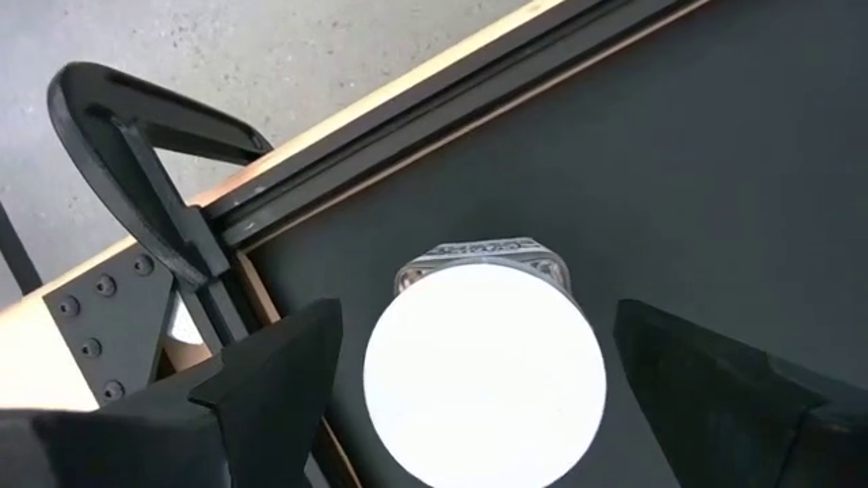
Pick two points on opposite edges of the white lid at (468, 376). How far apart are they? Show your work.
Actual span ≈ 4.3 cm
Edges: (364, 376), (604, 376)
Span in the image = 604 - 364 = 240 px
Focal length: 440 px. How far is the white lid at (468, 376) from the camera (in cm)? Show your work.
Depth = focal length × actual span / span in the image = 440 × 4.3 / 240 = 7.9 cm
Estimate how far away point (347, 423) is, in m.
0.192
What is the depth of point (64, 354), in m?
0.203
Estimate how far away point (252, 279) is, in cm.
19.0
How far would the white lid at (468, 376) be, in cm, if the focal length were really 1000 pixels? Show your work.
Depth = focal length × actual span / span in the image = 1000 × 4.3 / 240 = 17.9 cm
